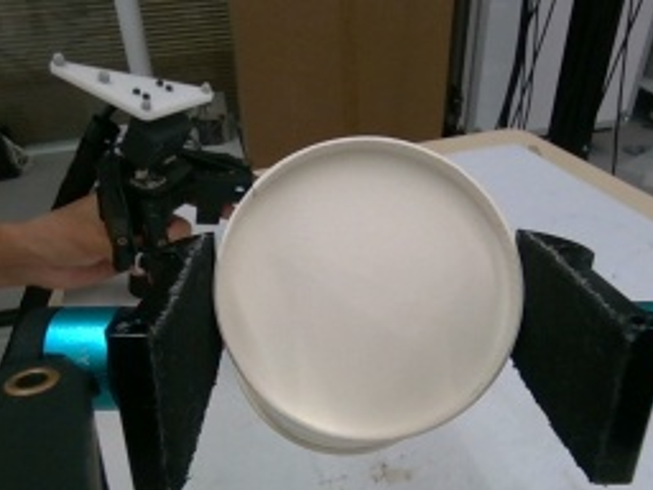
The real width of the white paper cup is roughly 0.06 m.
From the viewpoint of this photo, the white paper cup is 0.10 m away.
